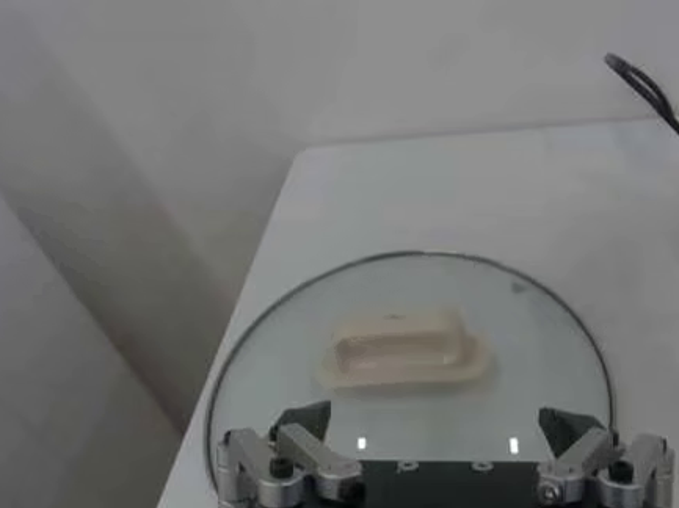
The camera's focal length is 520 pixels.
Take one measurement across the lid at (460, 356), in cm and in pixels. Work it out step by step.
Physical size ≈ 27.0 cm
Opposite edges: (231, 356), (599, 356)
Size in the image = 599 − 231 = 368 px
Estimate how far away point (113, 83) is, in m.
0.569
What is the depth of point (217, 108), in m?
0.587
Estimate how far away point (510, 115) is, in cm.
59.1
